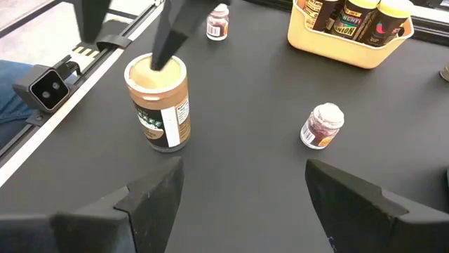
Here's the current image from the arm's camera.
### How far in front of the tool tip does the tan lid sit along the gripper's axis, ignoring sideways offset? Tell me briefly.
0.113 meters.

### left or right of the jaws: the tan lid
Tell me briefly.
Left, as far as I can tell.

